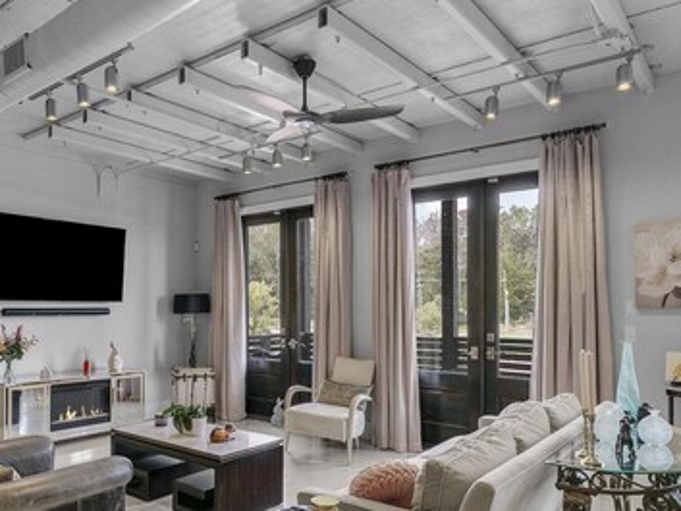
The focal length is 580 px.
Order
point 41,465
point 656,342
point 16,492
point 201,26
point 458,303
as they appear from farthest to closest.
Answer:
point 458,303, point 656,342, point 201,26, point 41,465, point 16,492

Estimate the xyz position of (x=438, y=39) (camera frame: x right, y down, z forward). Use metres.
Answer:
(0.64, -1.46, 4.28)

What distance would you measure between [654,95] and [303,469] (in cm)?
420

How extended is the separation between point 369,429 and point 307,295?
1772 mm

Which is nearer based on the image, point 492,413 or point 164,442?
point 164,442

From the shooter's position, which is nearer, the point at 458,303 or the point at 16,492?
the point at 16,492

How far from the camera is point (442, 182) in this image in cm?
603

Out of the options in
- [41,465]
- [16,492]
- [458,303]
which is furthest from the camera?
[458,303]

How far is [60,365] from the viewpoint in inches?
242

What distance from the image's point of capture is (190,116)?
17.8 ft

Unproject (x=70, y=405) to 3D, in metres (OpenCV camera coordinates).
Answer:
(-2.90, 1.61, 5.80)

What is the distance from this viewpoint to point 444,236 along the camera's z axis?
6.06 metres

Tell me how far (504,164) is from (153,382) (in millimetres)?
4844

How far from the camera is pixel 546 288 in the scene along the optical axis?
5.32 metres

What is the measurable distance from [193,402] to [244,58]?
14.7 feet

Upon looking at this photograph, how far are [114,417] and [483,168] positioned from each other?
4709mm

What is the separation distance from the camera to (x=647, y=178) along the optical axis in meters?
5.09

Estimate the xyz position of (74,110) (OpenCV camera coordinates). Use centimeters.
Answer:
(-235, -127, 499)

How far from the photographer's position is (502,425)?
2.95m

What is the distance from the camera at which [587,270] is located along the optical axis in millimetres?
5131

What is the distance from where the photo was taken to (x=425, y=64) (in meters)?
4.68

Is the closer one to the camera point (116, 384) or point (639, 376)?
point (639, 376)

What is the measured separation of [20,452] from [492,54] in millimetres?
3940
